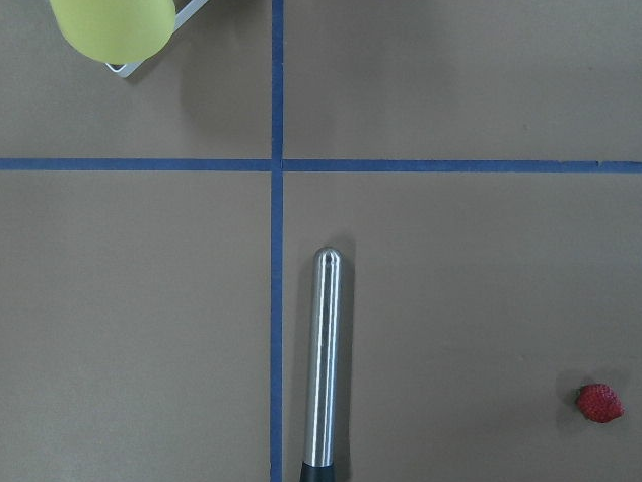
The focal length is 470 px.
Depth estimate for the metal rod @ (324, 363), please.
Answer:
Approx. 37.6 centimeters.
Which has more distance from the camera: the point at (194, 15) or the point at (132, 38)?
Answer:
The point at (194, 15).
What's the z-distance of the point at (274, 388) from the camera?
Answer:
Approx. 39.4 centimeters.
